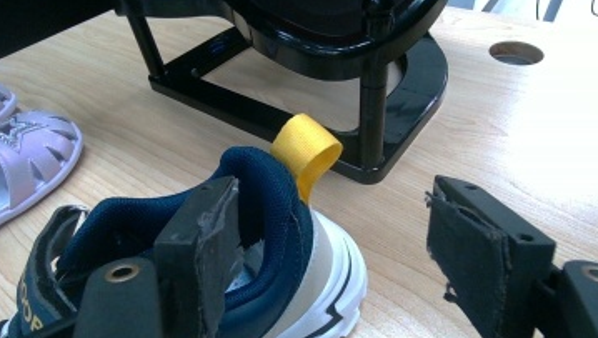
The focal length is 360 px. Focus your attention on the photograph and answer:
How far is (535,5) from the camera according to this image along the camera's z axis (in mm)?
1755

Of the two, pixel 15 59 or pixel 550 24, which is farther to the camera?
pixel 15 59

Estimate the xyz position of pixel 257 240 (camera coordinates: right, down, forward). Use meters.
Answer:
(-0.018, 0.032, 0.159)

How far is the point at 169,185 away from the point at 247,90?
0.434 ft

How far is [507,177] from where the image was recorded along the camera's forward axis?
0.250m

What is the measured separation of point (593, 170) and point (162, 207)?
0.916 feet

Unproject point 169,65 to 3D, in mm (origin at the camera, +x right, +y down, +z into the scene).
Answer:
(-137, -109, 387)

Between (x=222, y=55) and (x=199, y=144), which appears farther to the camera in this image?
(x=222, y=55)

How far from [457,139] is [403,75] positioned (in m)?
0.087

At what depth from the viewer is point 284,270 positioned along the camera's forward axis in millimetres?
130

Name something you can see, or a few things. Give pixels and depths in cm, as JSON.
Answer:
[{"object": "padded collar", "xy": [262, 207], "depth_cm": 13.6}]

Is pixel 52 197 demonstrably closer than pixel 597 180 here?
No

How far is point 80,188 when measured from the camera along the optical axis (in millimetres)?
286

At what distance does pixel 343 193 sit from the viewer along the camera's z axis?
10.04 inches

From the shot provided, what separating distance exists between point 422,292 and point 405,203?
63mm

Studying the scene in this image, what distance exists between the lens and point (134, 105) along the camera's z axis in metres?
0.363

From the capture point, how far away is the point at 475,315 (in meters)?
0.080

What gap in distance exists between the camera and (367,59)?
19.2 cm
